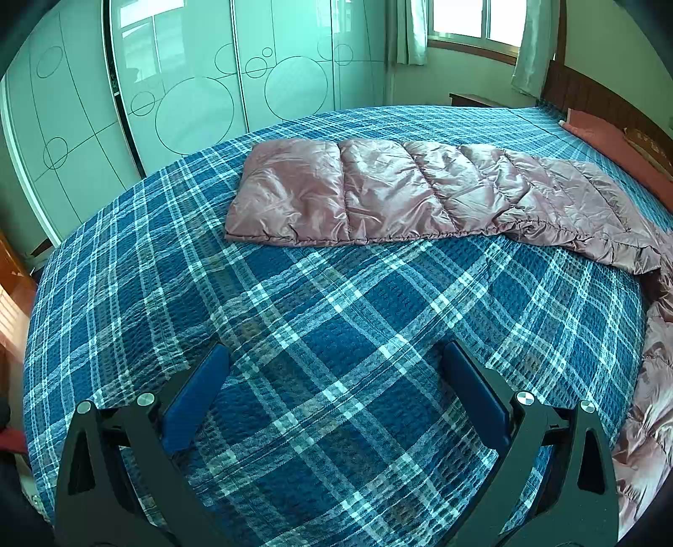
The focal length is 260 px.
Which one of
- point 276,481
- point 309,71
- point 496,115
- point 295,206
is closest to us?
point 276,481

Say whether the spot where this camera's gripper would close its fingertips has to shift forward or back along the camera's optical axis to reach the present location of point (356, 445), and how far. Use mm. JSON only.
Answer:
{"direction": "back", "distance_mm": 26}

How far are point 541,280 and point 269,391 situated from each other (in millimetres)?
213

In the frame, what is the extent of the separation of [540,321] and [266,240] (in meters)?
0.209

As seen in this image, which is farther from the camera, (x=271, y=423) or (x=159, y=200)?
(x=159, y=200)

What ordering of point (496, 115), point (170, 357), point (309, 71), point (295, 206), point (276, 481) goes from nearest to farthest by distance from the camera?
point (276, 481)
point (170, 357)
point (295, 206)
point (496, 115)
point (309, 71)

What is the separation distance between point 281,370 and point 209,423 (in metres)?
0.051

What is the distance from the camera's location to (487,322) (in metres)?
0.146

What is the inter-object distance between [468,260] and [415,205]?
2.37 inches

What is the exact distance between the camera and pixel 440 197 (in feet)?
0.668

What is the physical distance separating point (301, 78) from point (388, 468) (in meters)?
2.063

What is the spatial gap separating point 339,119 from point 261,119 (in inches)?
60.98

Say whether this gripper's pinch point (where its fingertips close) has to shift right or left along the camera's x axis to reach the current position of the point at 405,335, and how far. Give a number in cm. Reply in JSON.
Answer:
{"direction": "right", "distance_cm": 4.0}

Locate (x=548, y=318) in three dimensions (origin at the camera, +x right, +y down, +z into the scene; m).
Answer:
(0.154, 0.032, 0.141)

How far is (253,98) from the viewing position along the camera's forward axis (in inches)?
55.14

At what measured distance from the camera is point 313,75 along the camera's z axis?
1.507 m

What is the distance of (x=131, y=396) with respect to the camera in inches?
4.41

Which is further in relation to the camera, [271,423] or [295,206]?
[295,206]

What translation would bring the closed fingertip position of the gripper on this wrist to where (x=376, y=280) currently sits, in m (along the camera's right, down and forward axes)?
(0.026, -0.031, 0.038)

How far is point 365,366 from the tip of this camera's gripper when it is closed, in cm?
2.1

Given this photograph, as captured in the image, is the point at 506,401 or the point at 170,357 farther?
the point at 170,357

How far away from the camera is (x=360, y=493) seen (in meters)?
0.088

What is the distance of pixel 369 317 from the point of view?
0.498 feet

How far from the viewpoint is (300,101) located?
161.9 cm

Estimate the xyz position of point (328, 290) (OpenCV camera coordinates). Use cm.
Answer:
(-0.5, 1.0, 16.5)

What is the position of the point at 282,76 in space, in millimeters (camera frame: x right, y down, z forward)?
(-374, -1375, 1398)

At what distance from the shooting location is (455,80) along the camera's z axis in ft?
4.647
